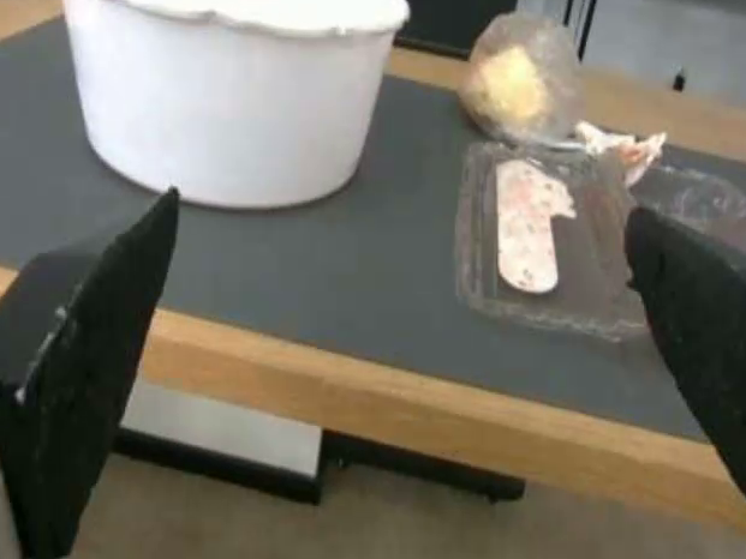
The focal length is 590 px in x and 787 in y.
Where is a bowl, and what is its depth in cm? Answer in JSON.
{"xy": [231, 98], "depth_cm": 30.2}
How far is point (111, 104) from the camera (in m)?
0.322
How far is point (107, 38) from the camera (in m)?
0.302
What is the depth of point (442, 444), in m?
0.264
